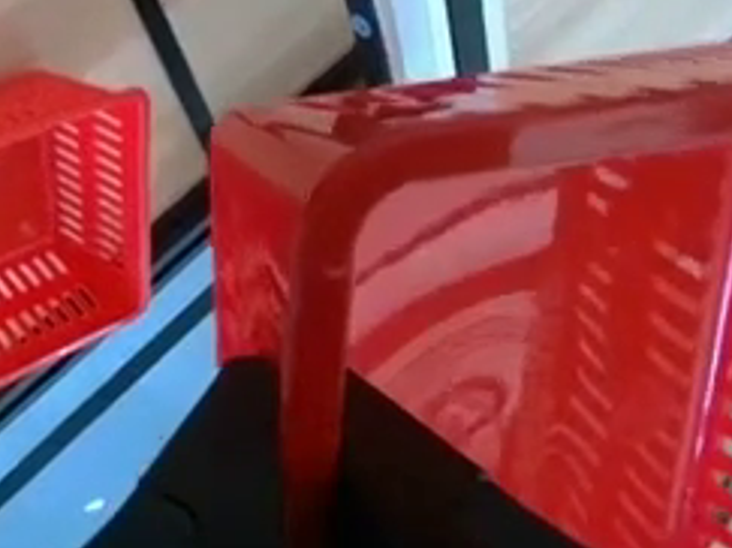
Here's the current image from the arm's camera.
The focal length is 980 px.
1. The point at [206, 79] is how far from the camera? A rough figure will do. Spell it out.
four hundred fifty-seven millimetres
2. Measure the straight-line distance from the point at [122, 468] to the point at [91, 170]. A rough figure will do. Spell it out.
two hundred twenty millimetres
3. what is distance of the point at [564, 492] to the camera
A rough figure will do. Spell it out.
one hundred ninety millimetres
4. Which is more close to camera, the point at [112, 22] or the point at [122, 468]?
the point at [112, 22]
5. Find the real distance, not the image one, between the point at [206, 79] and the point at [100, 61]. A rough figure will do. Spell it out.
sixty-seven millimetres
